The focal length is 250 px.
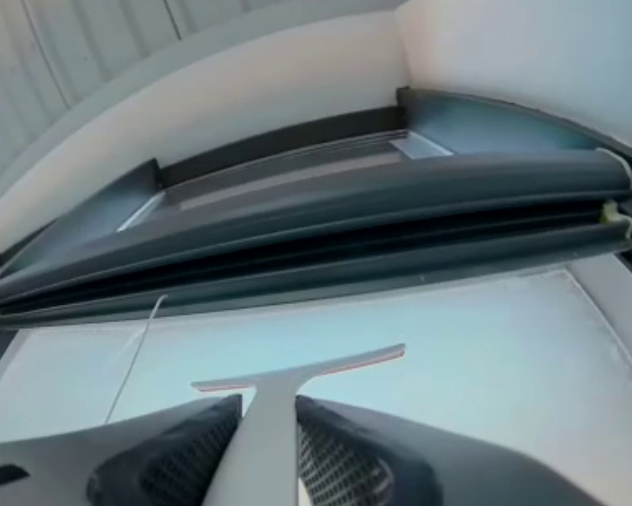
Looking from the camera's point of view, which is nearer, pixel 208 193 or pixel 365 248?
pixel 365 248

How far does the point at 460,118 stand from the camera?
44.0 centimetres

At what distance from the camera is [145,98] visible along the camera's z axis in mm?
683

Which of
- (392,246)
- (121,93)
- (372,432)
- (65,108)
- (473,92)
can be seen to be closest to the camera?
(372,432)

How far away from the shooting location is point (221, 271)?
16.3cm

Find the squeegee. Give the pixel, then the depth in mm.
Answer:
[264,462], 80 mm

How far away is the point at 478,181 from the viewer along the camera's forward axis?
15.0 cm

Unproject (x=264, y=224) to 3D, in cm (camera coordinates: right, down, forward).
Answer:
(-3.3, -1.8, 15.9)

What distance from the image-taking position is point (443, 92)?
0.527m

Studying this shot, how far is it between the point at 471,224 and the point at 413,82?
76.1 cm

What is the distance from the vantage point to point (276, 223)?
0.159m

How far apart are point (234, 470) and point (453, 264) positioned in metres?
0.155

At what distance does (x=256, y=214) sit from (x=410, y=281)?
0.104 meters

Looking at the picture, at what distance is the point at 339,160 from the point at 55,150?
3.954 ft

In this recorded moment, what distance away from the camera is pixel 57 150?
72.0 centimetres

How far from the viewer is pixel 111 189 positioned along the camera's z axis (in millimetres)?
588

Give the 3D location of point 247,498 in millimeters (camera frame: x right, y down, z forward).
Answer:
(-20, 87, 63)

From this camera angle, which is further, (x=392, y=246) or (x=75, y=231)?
(x=75, y=231)
